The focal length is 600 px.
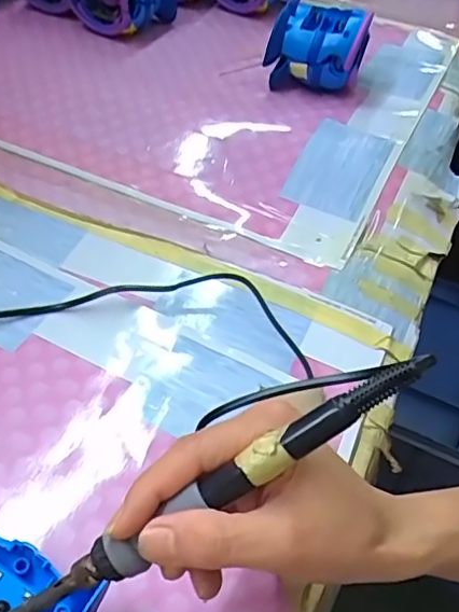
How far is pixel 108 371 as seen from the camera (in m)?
0.392

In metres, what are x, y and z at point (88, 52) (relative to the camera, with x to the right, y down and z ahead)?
(-0.143, -0.256, 0.623)

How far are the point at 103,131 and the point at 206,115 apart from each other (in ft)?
0.308

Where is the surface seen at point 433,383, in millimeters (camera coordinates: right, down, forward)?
(279, 106, 825)

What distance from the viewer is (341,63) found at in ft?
1.869

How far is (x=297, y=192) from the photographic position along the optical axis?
516 millimetres

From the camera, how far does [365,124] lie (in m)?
0.562

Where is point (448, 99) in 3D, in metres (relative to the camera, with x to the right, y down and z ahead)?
(0.219, -0.206, 0.620)

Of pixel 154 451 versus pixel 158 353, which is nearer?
pixel 154 451

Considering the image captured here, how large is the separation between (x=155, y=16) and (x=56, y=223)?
1.040 ft

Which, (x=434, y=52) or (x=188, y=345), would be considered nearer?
(x=188, y=345)

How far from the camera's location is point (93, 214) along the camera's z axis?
492mm

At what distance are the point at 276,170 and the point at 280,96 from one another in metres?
0.104

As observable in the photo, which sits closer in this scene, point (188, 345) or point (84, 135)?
point (188, 345)

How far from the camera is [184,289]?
43.1 cm

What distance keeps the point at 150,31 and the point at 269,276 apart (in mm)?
378

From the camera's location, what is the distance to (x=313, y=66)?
1.875 ft

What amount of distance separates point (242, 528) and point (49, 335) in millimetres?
239

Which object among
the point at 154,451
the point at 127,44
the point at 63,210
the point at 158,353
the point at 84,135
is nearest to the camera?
the point at 154,451

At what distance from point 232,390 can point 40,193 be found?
9.99 inches

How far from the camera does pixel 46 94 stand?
0.582 meters

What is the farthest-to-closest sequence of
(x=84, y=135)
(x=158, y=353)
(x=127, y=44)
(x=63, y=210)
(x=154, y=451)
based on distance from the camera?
1. (x=127, y=44)
2. (x=84, y=135)
3. (x=63, y=210)
4. (x=158, y=353)
5. (x=154, y=451)

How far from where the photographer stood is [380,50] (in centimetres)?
68.3
